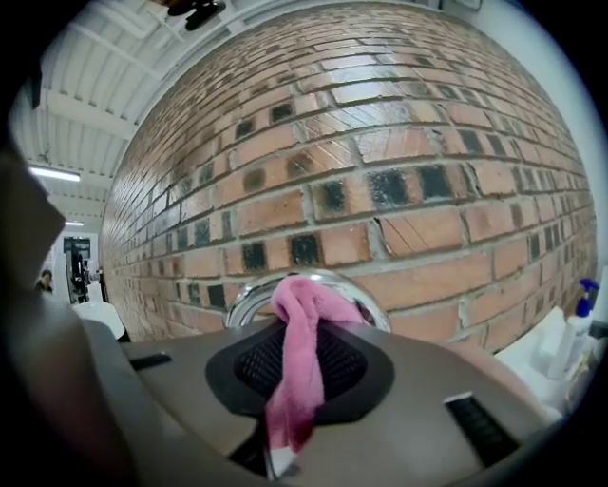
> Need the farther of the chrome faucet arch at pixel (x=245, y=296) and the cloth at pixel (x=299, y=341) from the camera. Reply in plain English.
The more distant is the chrome faucet arch.
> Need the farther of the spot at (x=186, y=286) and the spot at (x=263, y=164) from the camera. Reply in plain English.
The more distant is the spot at (x=186, y=286).
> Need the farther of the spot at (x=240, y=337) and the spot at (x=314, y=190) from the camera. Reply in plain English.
The more distant is the spot at (x=314, y=190).
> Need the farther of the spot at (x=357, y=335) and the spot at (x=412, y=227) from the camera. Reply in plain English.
The more distant is the spot at (x=412, y=227).
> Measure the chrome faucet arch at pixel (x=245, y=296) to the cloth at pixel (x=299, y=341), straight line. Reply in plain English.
Straight line: 59 mm.
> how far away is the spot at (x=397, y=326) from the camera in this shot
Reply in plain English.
I'd say 149 mm.
